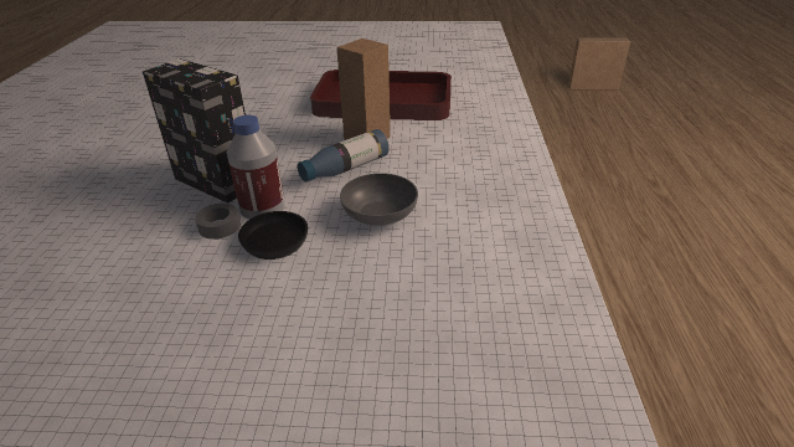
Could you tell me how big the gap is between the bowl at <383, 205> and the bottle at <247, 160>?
8.1 centimetres

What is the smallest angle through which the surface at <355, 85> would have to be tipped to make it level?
90 deg

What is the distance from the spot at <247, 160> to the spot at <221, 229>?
9.3 centimetres

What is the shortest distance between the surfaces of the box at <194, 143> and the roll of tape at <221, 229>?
2.6 centimetres

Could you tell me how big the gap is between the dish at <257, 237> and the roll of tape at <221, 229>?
1.6 centimetres

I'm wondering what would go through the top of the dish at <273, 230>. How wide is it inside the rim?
7.9 centimetres

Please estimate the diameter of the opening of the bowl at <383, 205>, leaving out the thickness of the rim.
9.8 centimetres

